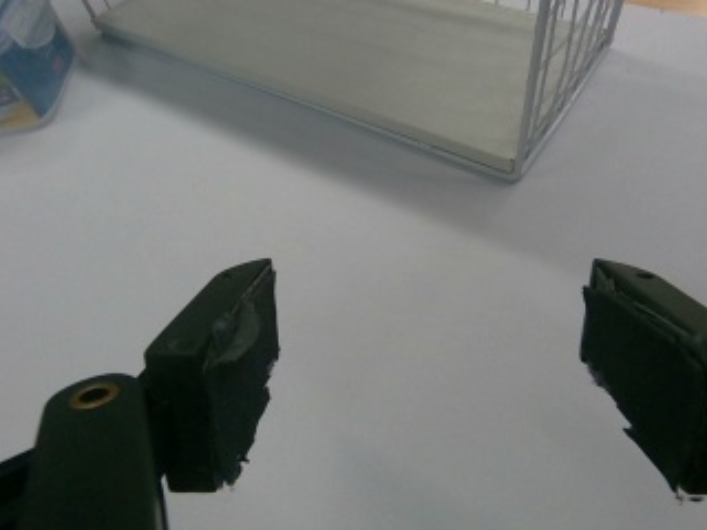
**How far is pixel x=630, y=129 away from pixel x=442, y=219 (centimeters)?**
13.5 centimeters

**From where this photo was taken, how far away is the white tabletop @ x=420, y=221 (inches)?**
10.1 inches

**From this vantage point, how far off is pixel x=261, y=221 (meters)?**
0.273 meters

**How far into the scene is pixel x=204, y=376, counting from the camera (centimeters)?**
7.0 centimeters

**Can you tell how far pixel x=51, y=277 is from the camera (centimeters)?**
27.1 centimeters

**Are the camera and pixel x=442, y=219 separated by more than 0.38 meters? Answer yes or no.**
no

